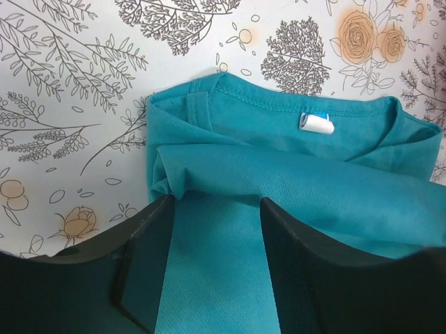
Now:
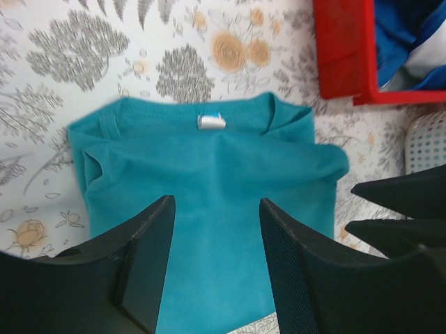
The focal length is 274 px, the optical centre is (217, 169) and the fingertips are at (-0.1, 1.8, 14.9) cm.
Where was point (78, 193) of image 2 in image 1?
[143, 185]
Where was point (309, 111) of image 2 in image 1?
[437, 132]
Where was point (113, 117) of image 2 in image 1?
[206, 97]
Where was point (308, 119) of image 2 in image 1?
[435, 141]
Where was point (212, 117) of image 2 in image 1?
[318, 118]
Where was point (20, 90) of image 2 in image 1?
[101, 40]
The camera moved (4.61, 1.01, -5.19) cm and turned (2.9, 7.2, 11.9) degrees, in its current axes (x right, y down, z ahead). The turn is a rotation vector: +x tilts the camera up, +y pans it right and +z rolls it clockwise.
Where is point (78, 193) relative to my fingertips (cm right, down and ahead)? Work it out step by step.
Match in image 1: (143, 185)
Lens distortion: small
With the camera's turn undone = (143, 185) rotated by (-2.9, -7.2, -11.9) degrees = (111, 219)
Parallax in x = 111 - 78 = 33 px
Pixels from centre = 111 - 217 = -106 px
Depth = (focal length × move right - pixels from centre × move ahead) / parallax = (274 × 4.61 - (-106) × (-5.19)) / 33 = (1263.14 - 550.14) / 33 = 713 / 33 = 21.6 cm
Right of the camera = (x - centre x) × depth / focal length = (78 - 217) × 21.6 / 274 = -11.0 cm
Down from the camera = (y - centre y) × depth / focal length = (193 - 169) × 21.6 / 274 = 1.9 cm
From the fingertips = (right, down, depth) - fingertips = (-11.0, 1.9, 21.6) - (-0.1, 1.8, 14.9) = (-10.9, 0.1, 6.7) cm
Between the fingers? no
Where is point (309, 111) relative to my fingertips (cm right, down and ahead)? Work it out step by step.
Match in image 1: (437, 132)
Lens distortion: small
With the camera's turn undone = (437, 132) rotated by (-2.9, -7.2, -11.9) degrees = (374, 111)
Parallax in x = 374 - 309 = 65 px
Pixels from centre = 374 - 217 = 157 px
Depth = (focal length × move right - pixels from centre × move ahead) / parallax = (274 × 4.61 - 157 × (-5.19)) / 65 = (1263.14 - (-814.83)) / 65 = 2077.97 / 65 = 32.0 cm
Right of the camera = (x - centre x) × depth / focal length = (309 - 217) × 32.0 / 274 = 10.7 cm
Down from the camera = (y - centre y) × depth / focal length = (111 - 169) × 32.0 / 274 = -6.8 cm
From the fingertips = (right, down, depth) - fingertips = (10.7, -6.8, 32.0) - (-0.1, 1.8, 14.9) = (10.8, -8.6, 17.1) cm
Between the fingers? no
